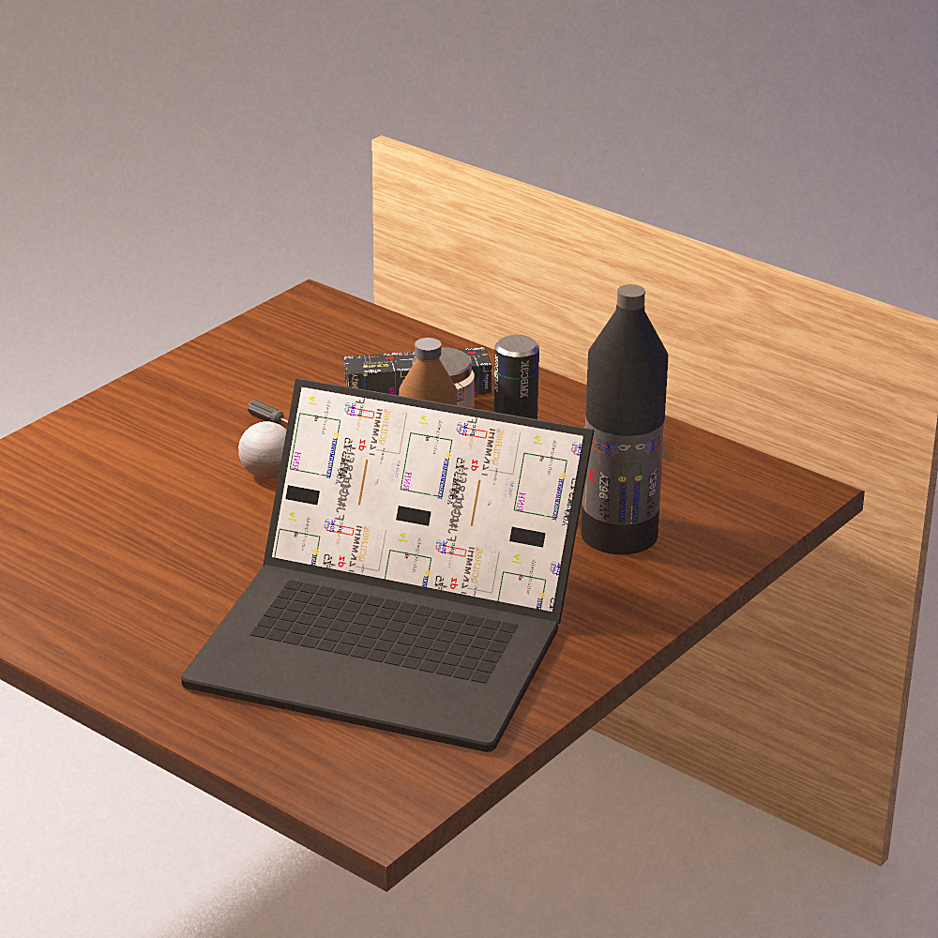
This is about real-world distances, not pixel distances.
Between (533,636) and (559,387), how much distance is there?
56.6 cm

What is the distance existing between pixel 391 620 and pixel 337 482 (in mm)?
175

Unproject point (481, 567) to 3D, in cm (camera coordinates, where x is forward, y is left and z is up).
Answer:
(260.2, -1.4, -10.7)

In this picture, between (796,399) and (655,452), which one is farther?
(796,399)

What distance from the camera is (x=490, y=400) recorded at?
301.4cm

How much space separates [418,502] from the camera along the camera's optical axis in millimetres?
2624

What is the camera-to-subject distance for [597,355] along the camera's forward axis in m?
2.611

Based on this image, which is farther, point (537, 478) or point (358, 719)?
point (537, 478)

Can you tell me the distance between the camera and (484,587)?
2.601 m

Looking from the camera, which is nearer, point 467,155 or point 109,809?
point 109,809

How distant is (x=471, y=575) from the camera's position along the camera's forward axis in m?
2.605

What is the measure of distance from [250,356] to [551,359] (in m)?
0.431

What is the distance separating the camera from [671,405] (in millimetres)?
3179

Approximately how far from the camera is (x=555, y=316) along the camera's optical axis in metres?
3.245

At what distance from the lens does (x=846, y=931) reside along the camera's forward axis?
3166 mm

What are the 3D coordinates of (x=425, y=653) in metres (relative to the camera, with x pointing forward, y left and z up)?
(2.526, 0.046, -0.194)

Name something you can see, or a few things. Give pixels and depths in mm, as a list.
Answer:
- laptop (405, 567): 2625 mm
- screwdriver (265, 412): 2955 mm

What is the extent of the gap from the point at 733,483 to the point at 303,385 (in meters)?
0.542
